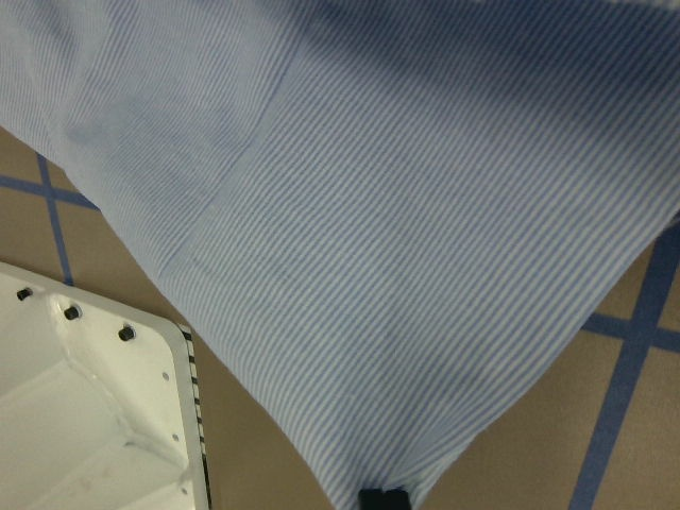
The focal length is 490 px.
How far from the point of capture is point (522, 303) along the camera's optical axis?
0.527ft

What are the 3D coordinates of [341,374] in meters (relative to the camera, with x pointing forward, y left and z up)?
(0.168, 0.000, -0.042)

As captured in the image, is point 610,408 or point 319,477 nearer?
point 319,477

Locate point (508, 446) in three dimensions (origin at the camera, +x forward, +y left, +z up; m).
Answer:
(0.261, -0.089, -0.103)

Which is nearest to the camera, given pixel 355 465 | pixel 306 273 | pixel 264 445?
pixel 355 465

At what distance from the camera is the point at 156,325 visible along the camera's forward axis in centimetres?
34.9

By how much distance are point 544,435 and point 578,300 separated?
0.404 ft

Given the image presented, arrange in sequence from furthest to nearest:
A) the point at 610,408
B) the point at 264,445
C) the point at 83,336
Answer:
the point at 83,336, the point at 264,445, the point at 610,408

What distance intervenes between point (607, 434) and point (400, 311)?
13.7cm

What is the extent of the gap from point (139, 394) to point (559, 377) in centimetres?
30.7

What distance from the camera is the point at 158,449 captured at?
400mm

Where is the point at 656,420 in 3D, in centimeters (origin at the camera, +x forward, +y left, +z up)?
(22.0, -14.2, -7.5)

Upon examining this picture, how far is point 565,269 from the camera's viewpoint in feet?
0.522

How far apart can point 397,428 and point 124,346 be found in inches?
10.93

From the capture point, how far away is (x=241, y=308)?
190 millimetres

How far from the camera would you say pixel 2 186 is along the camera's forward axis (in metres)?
0.392

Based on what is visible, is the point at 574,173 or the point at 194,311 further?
the point at 194,311

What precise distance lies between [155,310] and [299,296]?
8.40 inches

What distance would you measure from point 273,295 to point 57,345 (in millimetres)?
307

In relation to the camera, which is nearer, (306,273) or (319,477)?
(319,477)

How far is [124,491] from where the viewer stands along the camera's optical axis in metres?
0.368

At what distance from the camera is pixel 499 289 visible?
0.538ft

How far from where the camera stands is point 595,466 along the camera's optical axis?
242 millimetres
